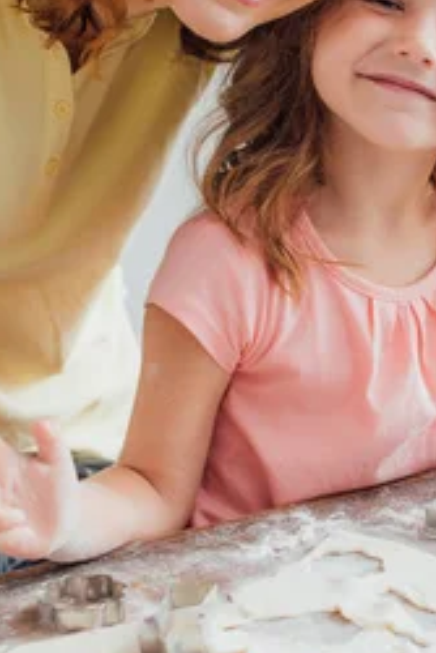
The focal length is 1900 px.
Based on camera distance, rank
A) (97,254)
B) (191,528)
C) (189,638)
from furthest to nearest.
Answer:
(97,254), (191,528), (189,638)

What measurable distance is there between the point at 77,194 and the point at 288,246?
204mm

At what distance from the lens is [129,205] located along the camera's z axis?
1.54 m

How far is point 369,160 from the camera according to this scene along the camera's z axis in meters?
1.44

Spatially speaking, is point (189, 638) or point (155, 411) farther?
point (155, 411)

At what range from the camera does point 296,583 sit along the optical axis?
3.91 ft

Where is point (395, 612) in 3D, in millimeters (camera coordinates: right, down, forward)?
(108, 173, 1155)

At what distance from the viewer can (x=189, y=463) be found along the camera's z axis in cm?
138

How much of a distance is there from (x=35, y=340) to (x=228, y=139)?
0.25 m

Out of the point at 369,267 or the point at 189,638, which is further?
the point at 369,267

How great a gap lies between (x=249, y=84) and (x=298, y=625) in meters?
0.49

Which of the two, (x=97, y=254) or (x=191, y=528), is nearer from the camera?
(x=191, y=528)

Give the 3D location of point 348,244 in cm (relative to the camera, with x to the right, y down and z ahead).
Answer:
(10, -6, 145)

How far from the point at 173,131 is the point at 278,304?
214 millimetres

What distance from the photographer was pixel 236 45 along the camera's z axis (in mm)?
1490

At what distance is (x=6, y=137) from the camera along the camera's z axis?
1454mm

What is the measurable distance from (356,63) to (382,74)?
2 centimetres

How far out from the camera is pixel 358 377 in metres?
1.42

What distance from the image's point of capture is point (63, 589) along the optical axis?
3.84 feet

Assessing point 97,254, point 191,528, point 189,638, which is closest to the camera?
point 189,638

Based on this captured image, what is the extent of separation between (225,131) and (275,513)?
0.32 meters

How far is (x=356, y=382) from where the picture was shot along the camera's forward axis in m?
1.42

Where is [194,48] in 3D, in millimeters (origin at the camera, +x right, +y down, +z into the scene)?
(-19, -221, 1502)
